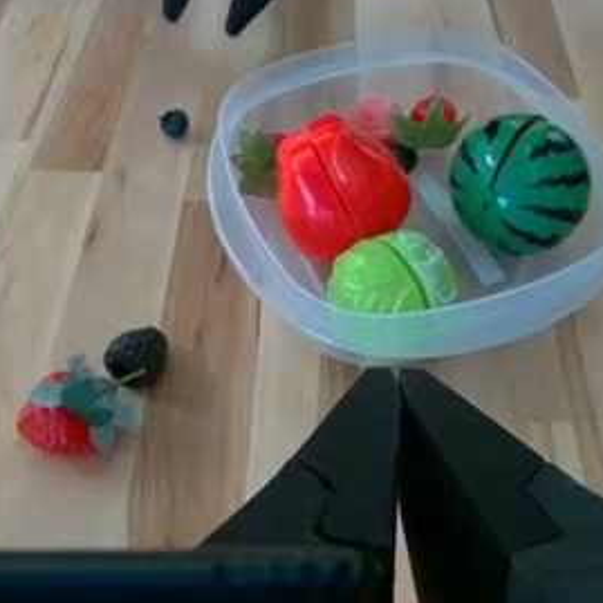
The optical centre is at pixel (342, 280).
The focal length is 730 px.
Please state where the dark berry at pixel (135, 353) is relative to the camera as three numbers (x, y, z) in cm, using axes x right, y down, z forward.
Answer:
(-8.4, 2.9, 29.4)
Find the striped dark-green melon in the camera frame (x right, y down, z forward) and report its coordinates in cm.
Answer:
(7.3, -4.6, 30.2)
